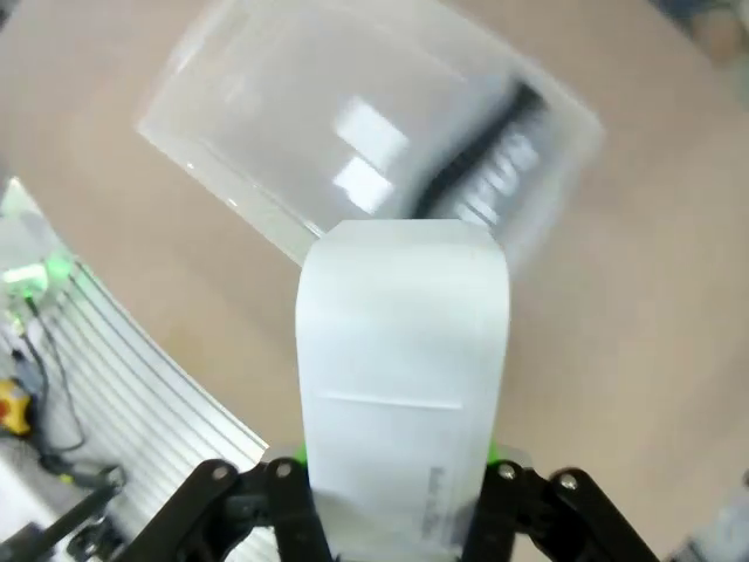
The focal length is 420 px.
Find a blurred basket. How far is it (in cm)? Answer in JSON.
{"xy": [224, 130], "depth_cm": 35.6}
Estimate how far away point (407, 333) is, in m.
0.09
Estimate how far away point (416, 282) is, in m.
0.09
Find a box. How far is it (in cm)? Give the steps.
Pixel: (404, 364)
Opposite edges: (301, 390), (499, 390)
Size in pixels = 499 - 301 = 198 px
Actual size ≈ 4.4 cm
Depth = focal length · actual size / size in pixels = 420 · 4.4 / 198 = 9.3 cm
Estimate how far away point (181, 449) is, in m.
0.57
